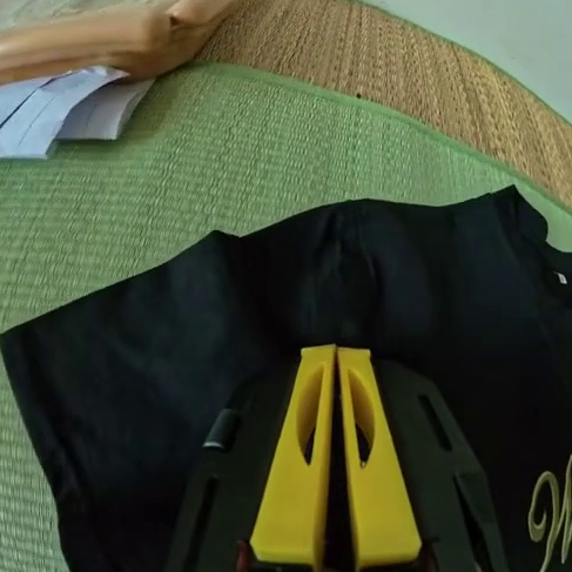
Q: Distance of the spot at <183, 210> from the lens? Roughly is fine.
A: 8 in.
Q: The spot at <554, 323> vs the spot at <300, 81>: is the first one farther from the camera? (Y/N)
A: N.
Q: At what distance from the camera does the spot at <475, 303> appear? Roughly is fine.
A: 8 in.
